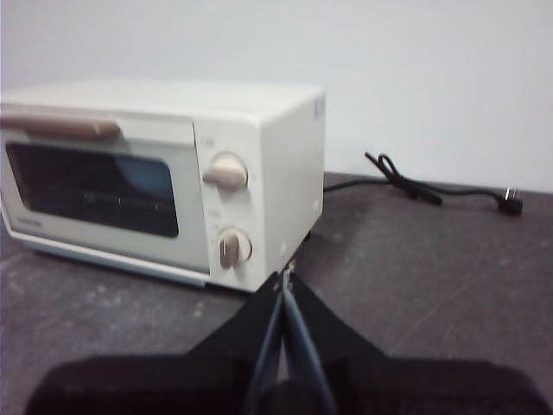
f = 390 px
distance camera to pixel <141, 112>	14.0 inches
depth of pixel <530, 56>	24.9 inches
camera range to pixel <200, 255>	16.1 inches
